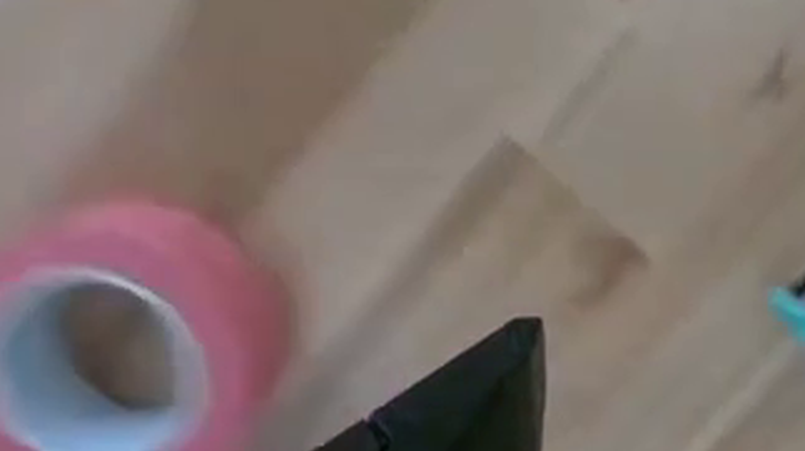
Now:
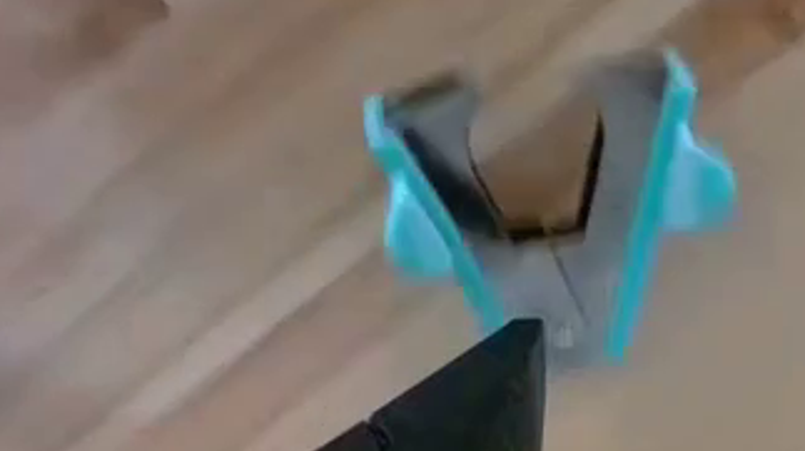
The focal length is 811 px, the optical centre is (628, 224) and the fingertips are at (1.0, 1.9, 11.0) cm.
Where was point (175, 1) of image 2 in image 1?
[652, 252]
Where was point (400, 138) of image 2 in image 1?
out of view
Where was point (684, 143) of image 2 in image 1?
out of view
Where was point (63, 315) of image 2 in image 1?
[598, 449]
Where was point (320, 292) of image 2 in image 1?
[744, 417]
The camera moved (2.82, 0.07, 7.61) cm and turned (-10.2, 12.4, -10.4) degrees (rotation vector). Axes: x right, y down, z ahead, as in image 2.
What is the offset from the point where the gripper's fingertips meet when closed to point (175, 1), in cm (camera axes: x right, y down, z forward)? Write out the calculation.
Match in image 1: (652, 252)
Lens distortion: small
Without the rotation = (652, 252) rotated by (10.2, -12.4, 10.4) degrees = (482, 94)
Disparity in x = 482 - 175 = 307 px
Pixels from centre = 482 - 628 = -146 px
Depth = (focal length · move right - pixels from centre · move ahead) / disparity = (811 · 2.82 - (-146) · 7.61) / 307 = (2287.02 - (-1111.06)) / 307 = 3398.08 / 307 = 11.1 cm
Right of the camera = (x - centre x) · depth / focal length = (175 - 628) · 11.1 / 811 = -6.2 cm
Down from the camera = (y - centre y) · depth / focal length = (1 - 224) · 11.1 / 811 = -3.1 cm
Offset = (right, down, depth) - fingertips = (-6.2, -3.1, 11.1) - (1.0, 1.9, 11.0) = (-7.2, -5.0, 0.1) cm
Between the fingers? no
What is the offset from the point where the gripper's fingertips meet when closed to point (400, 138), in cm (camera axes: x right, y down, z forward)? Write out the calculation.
Match in image 1: out of view, so can't triangulate
Depth by eye ≈ 10.1 cm
Right of the camera = (x - centre x) · depth / focal length = (400 - 628) · 10.1 / 811 = -2.8 cm
Down from the camera = (y - centre y) · depth / focal length = (138 - 224) · 10.1 / 811 = -1.1 cm
Offset = (right, down, depth) - fingertips = (-2.8, -1.1, 10.1) - (1.0, 1.9, 11.0) = (-3.8, -3.0, -0.9) cm
Between the fingers? no
